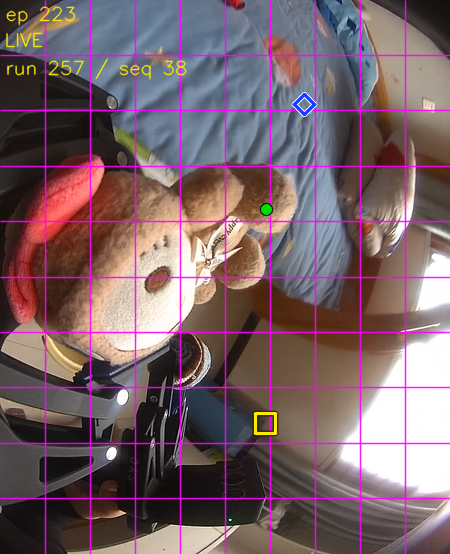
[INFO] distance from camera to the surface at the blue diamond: 32.7 centimeters
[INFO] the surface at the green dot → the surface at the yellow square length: 129.5 centimeters
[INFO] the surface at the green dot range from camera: 7.7 centimeters
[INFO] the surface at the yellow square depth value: 100.2 centimeters
